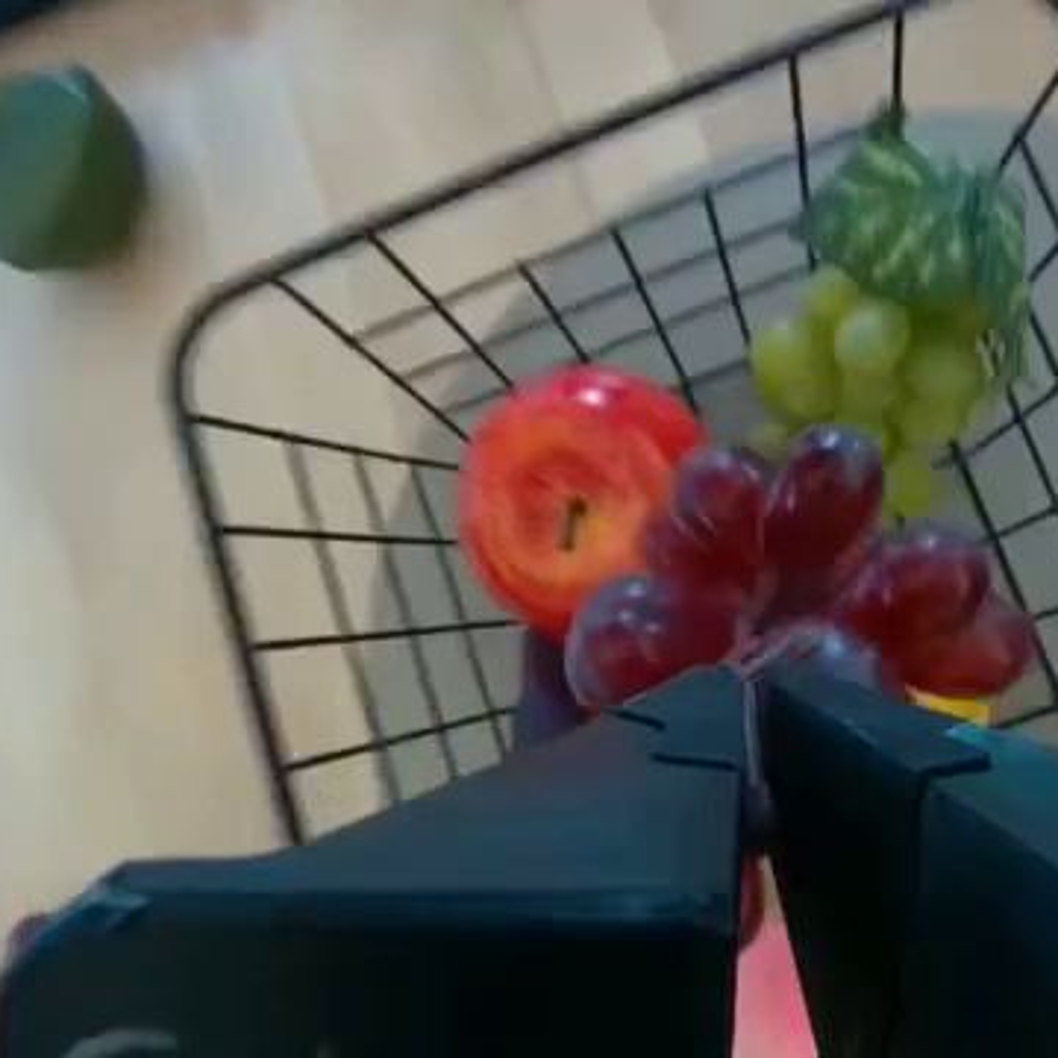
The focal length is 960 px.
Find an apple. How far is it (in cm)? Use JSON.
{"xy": [577, 445], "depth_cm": 26.0}
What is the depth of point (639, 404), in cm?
26.2
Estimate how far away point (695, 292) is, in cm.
32.9
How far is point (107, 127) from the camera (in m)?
0.353
